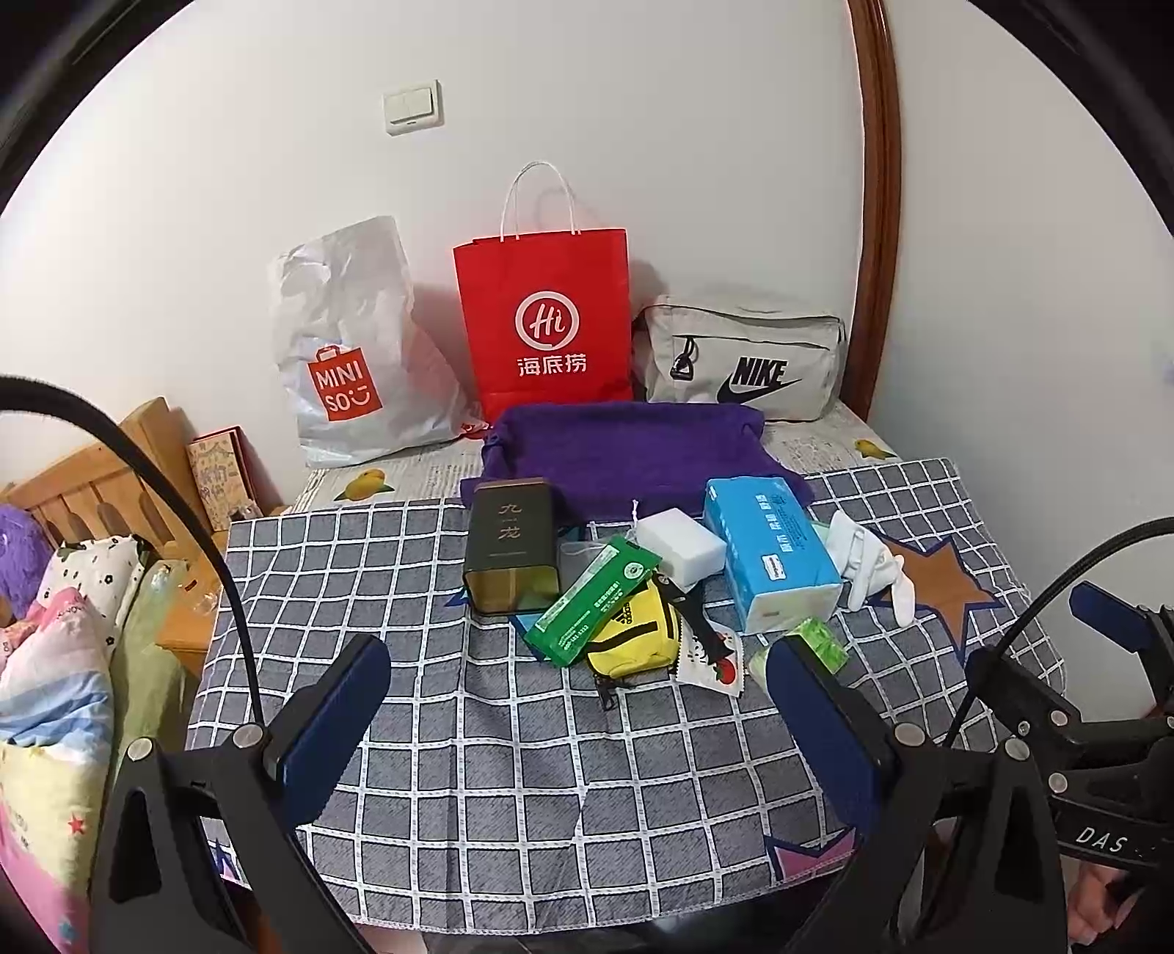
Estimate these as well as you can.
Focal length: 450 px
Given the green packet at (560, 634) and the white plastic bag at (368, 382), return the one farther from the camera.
white plastic bag

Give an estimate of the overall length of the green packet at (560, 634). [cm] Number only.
12

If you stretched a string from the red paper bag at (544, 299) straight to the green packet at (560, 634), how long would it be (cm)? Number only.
43

